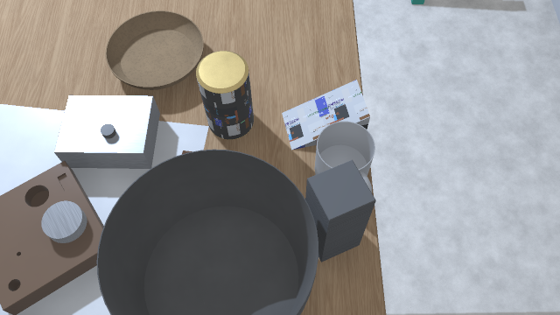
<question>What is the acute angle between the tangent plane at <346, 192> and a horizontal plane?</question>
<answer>Approximately 0°</answer>
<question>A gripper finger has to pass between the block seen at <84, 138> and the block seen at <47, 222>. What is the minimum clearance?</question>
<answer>Approximately 4 mm</answer>
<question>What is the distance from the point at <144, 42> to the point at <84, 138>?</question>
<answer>Approximately 205 mm</answer>
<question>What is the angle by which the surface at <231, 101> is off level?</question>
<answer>Approximately 90°</answer>
